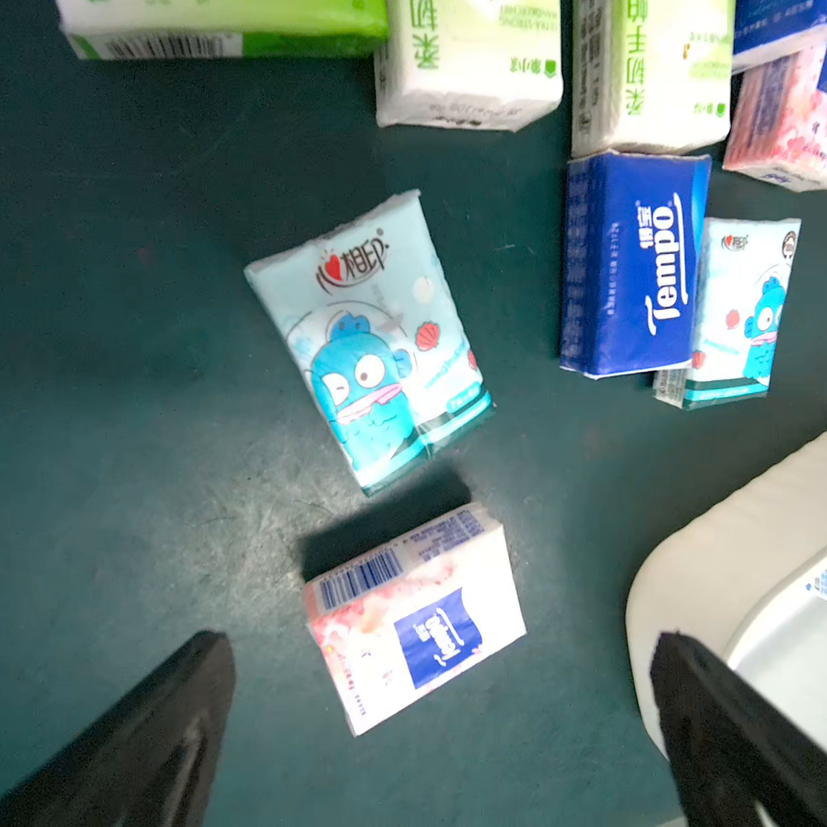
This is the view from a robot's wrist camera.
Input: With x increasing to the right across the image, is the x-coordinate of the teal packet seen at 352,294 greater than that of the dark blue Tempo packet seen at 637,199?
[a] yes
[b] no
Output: [b] no
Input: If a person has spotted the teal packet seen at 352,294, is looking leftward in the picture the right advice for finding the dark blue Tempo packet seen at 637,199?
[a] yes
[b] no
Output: [b] no
